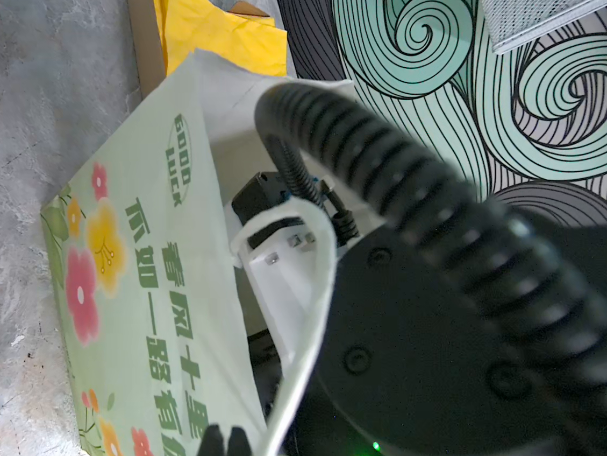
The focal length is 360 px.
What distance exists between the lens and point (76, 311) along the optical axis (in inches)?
9.60

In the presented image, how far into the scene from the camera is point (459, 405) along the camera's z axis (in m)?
0.074

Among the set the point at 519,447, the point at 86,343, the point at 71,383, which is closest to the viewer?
the point at 519,447

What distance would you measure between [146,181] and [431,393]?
0.129 meters

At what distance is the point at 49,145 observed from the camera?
309 mm

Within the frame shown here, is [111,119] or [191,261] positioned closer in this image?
[191,261]

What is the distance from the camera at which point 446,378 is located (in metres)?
0.078

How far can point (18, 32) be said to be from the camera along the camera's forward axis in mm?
303

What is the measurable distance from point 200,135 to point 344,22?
0.663 meters

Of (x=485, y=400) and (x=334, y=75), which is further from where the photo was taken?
(x=334, y=75)

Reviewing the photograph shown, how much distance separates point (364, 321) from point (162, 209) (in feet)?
0.302

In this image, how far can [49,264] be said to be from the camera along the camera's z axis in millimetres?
286

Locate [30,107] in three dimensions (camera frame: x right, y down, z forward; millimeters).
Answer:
(-261, -109, 300)

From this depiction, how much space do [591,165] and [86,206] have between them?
62.1 centimetres

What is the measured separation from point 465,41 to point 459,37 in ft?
0.034

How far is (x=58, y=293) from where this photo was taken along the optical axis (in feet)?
0.900

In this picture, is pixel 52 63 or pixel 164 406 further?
pixel 52 63

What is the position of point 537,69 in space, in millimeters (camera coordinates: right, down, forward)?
(301, -198, 577)

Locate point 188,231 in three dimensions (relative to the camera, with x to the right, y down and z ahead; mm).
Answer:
(-44, 1, 130)

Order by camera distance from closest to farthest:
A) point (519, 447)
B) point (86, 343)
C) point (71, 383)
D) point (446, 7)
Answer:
1. point (519, 447)
2. point (86, 343)
3. point (71, 383)
4. point (446, 7)

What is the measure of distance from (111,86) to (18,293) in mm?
232

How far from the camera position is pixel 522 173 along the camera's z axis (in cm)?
61.2

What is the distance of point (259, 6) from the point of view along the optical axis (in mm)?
625
